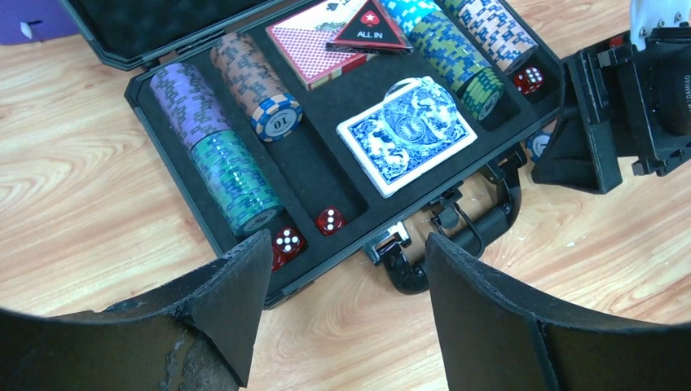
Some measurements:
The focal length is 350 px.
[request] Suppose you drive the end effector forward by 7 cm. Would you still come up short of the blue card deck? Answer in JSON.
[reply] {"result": true}
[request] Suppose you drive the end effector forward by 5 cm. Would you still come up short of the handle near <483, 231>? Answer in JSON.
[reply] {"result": true}
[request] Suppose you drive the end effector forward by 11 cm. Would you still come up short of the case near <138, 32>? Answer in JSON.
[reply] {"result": true}
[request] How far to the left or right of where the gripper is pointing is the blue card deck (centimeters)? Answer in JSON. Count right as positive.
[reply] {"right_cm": 4.5}
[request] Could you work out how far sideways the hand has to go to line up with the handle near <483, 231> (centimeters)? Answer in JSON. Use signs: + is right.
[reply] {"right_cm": 11.0}
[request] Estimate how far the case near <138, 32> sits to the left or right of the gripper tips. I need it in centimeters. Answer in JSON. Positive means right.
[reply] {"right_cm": -17.0}
